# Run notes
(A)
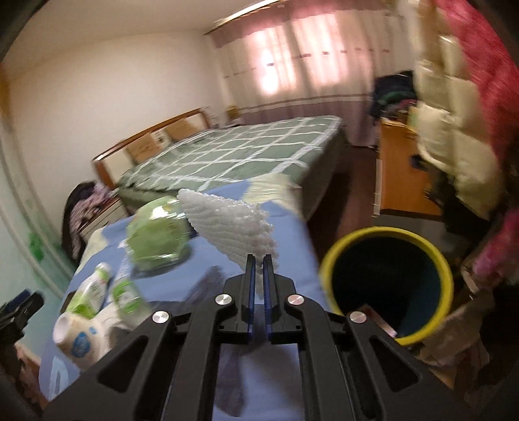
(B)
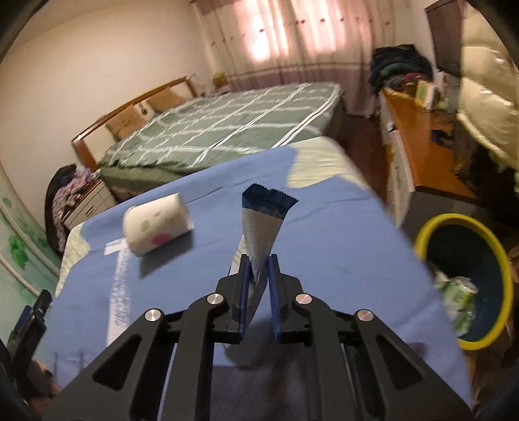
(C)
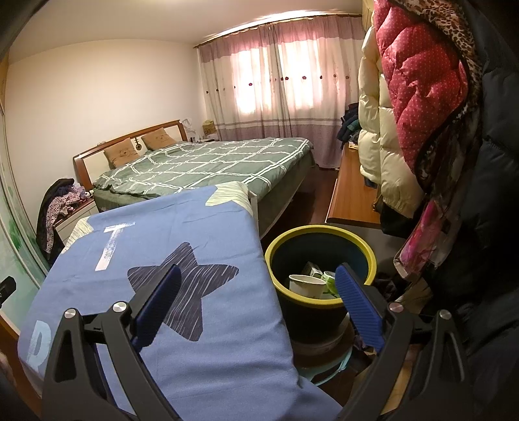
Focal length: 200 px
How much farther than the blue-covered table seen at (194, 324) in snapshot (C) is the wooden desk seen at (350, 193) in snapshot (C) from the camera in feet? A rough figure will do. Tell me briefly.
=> By about 2 feet.
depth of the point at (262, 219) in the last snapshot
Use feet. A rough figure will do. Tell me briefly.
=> 4 feet.
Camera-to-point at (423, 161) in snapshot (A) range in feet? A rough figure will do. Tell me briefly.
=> Roughly 2 feet from the viewpoint.
